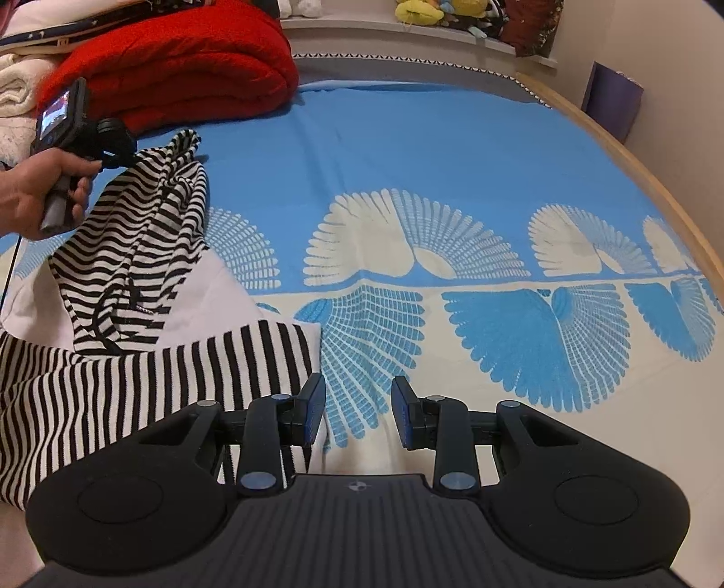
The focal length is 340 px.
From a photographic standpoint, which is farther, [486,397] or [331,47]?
[331,47]

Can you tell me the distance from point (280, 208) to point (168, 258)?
15.5 cm

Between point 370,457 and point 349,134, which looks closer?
point 370,457

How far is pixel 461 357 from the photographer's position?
303mm

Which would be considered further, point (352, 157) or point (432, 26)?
point (432, 26)

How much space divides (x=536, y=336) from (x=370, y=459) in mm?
214

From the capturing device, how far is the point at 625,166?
1.978 ft

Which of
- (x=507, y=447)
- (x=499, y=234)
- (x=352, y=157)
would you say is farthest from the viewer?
(x=352, y=157)

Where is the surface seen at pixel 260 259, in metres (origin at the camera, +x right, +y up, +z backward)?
(-0.108, 0.048, -0.361)

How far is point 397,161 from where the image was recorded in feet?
1.625

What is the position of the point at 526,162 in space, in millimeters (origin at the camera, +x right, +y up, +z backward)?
(320, 269, -550)

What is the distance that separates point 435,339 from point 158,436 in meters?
0.274

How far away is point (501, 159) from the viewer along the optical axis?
21.39 inches

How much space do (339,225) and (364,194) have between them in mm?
71

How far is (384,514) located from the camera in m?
0.049

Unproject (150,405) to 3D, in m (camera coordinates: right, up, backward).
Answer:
(-0.178, -0.088, -0.241)

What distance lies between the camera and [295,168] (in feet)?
1.539

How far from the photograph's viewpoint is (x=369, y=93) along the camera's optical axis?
0.680 metres

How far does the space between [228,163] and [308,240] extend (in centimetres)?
23.4

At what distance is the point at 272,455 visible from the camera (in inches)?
2.60

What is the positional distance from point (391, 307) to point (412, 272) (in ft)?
0.175

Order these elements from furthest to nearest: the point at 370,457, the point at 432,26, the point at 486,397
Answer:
the point at 432,26
the point at 486,397
the point at 370,457

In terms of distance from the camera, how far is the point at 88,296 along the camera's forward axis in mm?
300
